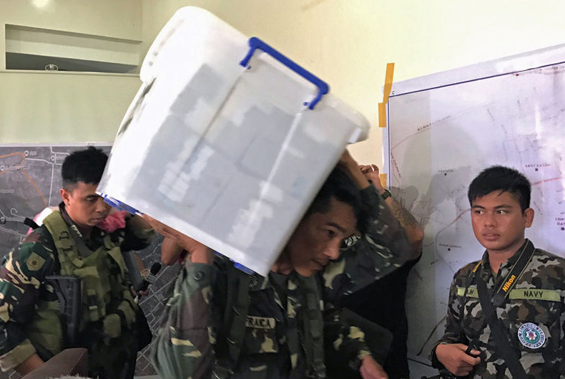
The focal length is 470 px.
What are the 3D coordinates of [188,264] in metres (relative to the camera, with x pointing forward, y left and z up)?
(0.81, 0.16, -0.13)

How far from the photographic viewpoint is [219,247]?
62 cm

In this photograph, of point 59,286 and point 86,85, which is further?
point 86,85

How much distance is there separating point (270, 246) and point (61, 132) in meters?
2.36

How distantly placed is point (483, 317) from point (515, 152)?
31 centimetres

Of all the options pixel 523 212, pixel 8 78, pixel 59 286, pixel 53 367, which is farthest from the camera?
pixel 8 78

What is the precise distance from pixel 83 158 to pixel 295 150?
3.59ft

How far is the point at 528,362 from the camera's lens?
2.67ft

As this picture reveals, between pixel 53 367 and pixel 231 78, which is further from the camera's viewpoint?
pixel 53 367

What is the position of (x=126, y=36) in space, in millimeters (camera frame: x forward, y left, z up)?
(2863, 944, 920)

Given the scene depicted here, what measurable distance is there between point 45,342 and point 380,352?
95 cm

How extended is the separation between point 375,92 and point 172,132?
2.32ft

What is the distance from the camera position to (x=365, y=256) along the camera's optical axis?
93 centimetres

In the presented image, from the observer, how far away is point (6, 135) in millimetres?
2538

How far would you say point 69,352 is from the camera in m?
1.16

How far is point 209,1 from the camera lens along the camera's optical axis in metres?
1.93

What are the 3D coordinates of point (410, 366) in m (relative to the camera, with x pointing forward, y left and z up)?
(1.07, -0.29, -0.40)

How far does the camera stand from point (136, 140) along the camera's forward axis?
63 cm

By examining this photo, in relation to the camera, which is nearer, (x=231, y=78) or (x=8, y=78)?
(x=231, y=78)

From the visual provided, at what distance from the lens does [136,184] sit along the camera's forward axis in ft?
2.01

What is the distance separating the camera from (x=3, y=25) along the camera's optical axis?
257 cm

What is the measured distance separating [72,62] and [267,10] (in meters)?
1.82

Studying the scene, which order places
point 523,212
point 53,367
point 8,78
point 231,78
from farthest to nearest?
point 8,78 → point 53,367 → point 523,212 → point 231,78
